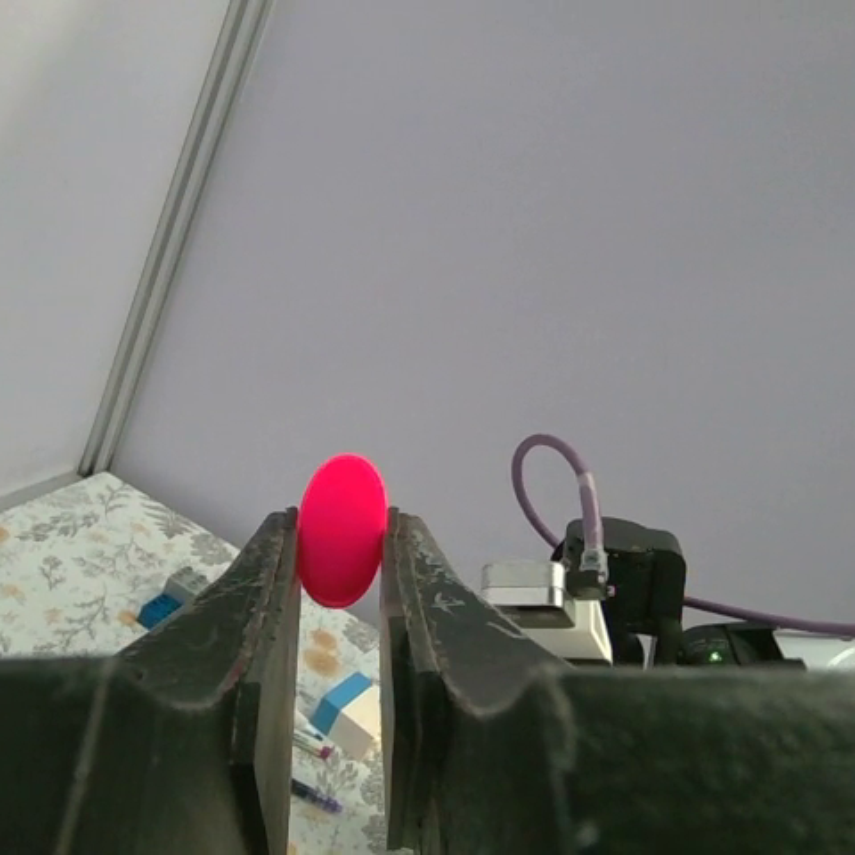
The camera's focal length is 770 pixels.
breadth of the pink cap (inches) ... 0.6
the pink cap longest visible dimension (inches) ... 1.0
